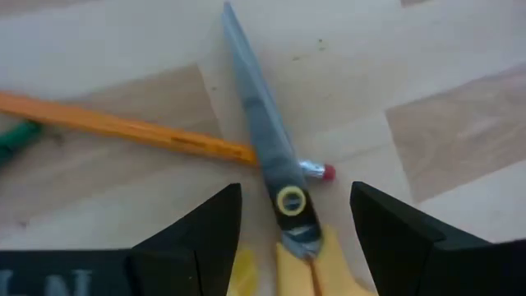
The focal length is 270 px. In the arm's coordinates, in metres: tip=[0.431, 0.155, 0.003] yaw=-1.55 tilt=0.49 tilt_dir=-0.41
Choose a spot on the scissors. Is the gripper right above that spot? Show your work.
Scissors: at (276, 177)
Going straight down, the gripper lands at: (288, 194)
Gap right in the image: about -0.008 m
Gap up in the image: about 0.007 m
Image right, in the arm's axes = (cos(yaw), sin(yaw)) = (cos(-1.55), sin(-1.55)) = (0.021, -1.000)
Image up, in the arm's axes = (-sin(yaw), cos(yaw)) = (1.000, 0.021)
Move = gap right * image right + gap up * image up = -0.008 * (0.021, -1.000) + 0.007 * (1.000, 0.021) = (0.007, 0.008) m
Goal = tip + move = (0.431, 0.155) + (0.007, 0.008) = (0.438, 0.163) m
Distance to move = sqrt(0.007^2 + 0.008^2) = 0.011 m
Lined up (within 0.02 m)? 0.011 < 0.02, so yes
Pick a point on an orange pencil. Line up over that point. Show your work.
Orange pencil: at (123, 127)
Going straight down, the gripper lands at: (288, 194)
Gap right in the image: about -0.063 m
Gap up in the image: about 0.025 m
Image right, in the arm's axes = (cos(yaw), sin(yaw)) = (cos(-1.55), sin(-1.55)) = (0.021, -1.000)
Image up, in the arm's axes = (-sin(yaw), cos(yaw)) = (1.000, 0.021)
Move = gap right * image right + gap up * image up = -0.063 * (0.021, -1.000) + 0.025 * (1.000, 0.021) = (0.024, 0.064) m
Goal = tip + move = (0.431, 0.155) + (0.024, 0.064) = (0.455, 0.219) m
Distance to move = sqrt(0.024^2 + 0.064^2) = 0.068 m
Lined up to begin with (within 0.02 m)? 0.068 >= 0.02, so no
